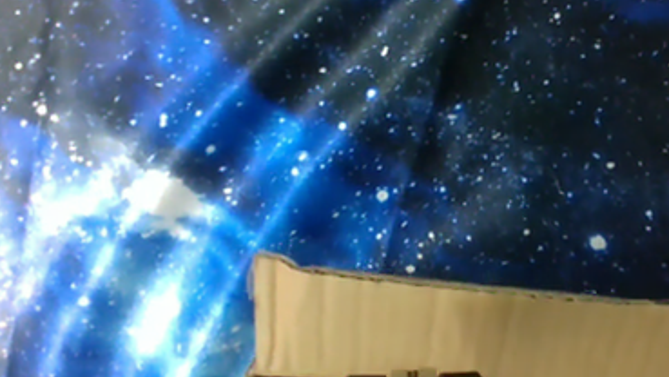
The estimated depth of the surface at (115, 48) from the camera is 0.440 metres.
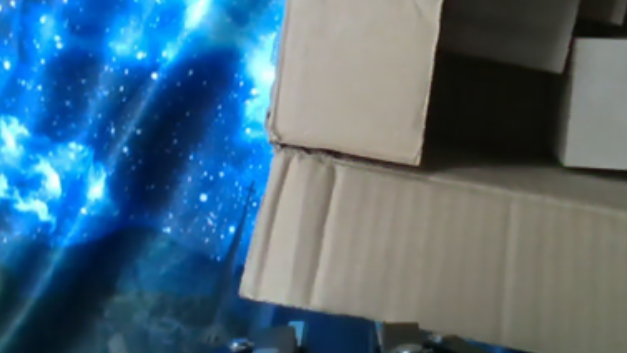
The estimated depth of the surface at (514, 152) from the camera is 0.372 metres.
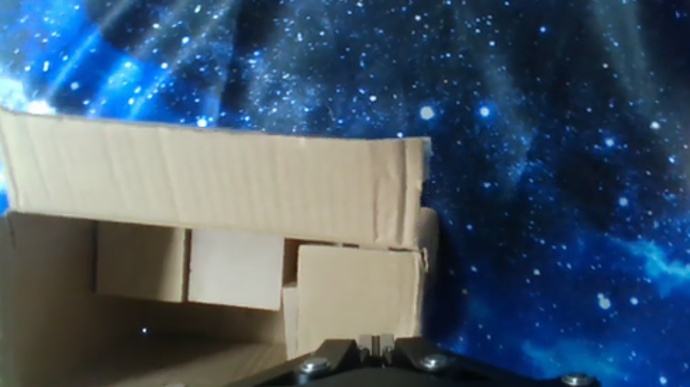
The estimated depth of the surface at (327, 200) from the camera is 0.283 metres.
